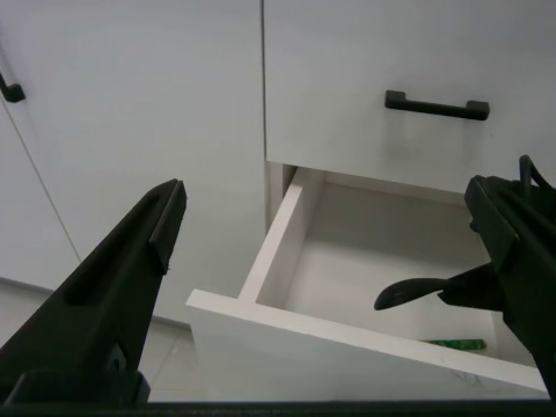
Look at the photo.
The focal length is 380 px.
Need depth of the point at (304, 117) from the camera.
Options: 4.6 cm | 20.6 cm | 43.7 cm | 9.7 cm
43.7 cm
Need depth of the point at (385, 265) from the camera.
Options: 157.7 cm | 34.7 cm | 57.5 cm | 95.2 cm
57.5 cm
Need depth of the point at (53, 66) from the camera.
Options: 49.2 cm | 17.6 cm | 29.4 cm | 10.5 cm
49.2 cm
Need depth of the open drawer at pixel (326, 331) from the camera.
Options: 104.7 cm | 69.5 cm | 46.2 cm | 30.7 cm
30.7 cm
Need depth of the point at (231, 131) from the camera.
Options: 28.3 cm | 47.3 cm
47.3 cm
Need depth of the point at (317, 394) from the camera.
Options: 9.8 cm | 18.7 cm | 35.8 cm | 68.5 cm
35.8 cm
